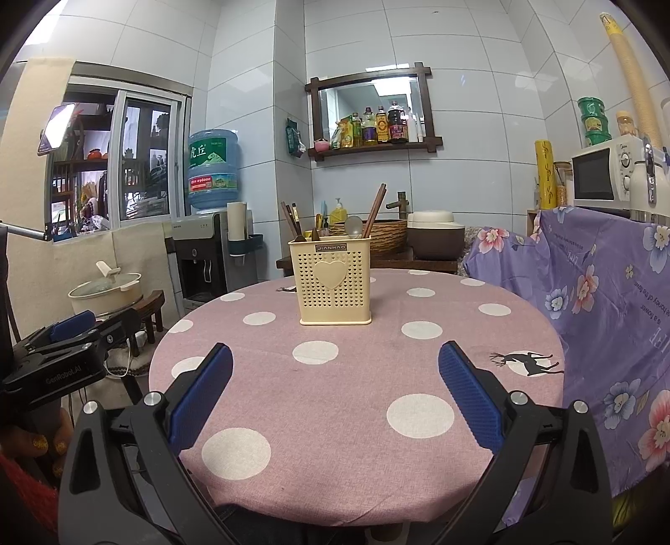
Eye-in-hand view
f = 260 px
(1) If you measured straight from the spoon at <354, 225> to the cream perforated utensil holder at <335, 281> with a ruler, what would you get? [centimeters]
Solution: 11.4 cm
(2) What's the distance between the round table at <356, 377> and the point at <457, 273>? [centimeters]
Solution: 76.3 cm
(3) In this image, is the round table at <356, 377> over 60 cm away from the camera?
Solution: No
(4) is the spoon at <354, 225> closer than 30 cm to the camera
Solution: No
